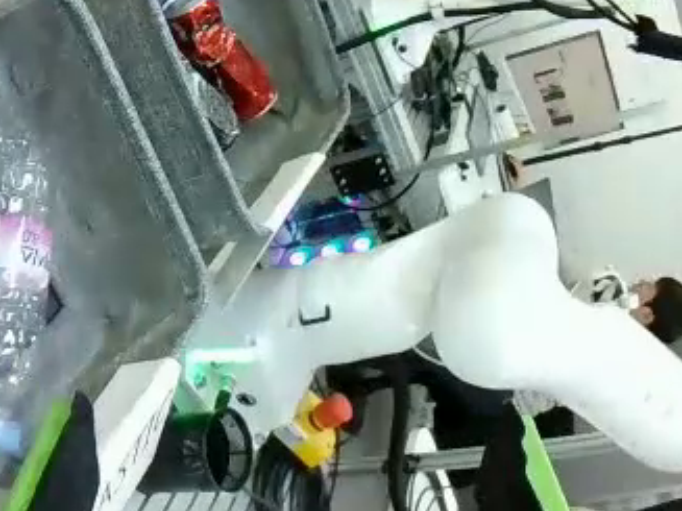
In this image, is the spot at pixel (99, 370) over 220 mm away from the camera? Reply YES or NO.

YES.

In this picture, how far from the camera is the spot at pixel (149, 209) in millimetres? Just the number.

424

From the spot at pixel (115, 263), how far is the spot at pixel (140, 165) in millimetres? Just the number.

66

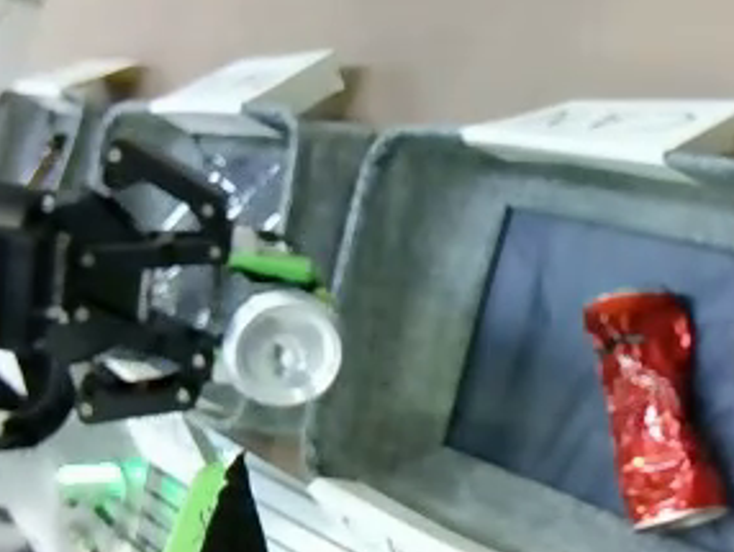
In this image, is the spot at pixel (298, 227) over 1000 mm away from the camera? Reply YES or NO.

NO.

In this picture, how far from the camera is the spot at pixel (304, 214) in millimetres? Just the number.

610

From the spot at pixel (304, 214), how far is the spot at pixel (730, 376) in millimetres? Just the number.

289

